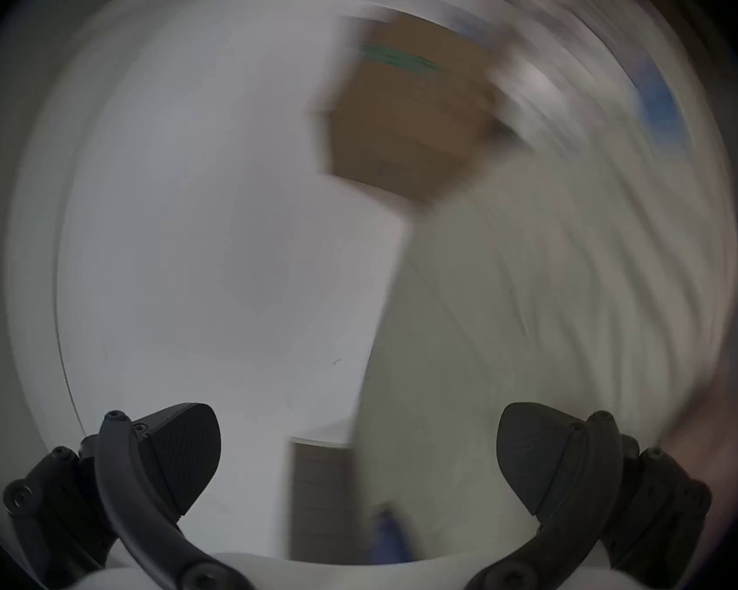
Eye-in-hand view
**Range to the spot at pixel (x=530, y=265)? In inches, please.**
Relative to the camera, the spot at pixel (x=530, y=265) sits at a depth of 13.5 inches.

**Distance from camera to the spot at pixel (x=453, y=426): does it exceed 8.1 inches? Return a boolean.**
True

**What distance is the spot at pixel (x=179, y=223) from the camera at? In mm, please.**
Relative to the camera, the spot at pixel (x=179, y=223) sits at a depth of 1069 millimetres.

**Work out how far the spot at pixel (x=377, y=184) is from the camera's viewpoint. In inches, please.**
Along the camera's viewing axis, the spot at pixel (x=377, y=184) is 43.3 inches out.

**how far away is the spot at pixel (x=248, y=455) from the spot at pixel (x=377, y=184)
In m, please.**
A string stretched from the spot at pixel (x=377, y=184) to the spot at pixel (x=248, y=455) would measure 1.854 metres.

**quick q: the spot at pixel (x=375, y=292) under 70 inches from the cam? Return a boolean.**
True

